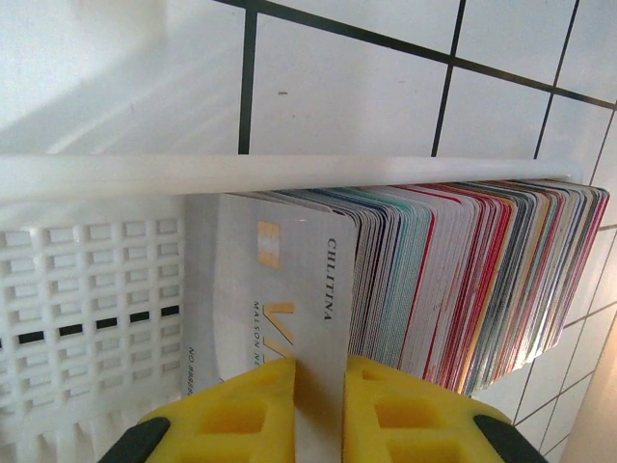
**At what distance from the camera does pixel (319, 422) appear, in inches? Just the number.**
3.3

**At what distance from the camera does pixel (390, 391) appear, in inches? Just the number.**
2.8

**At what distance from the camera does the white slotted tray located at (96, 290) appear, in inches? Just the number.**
4.4

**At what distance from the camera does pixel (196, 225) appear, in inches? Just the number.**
4.4

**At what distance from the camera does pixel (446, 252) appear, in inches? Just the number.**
4.1

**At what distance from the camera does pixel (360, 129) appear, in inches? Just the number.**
6.1

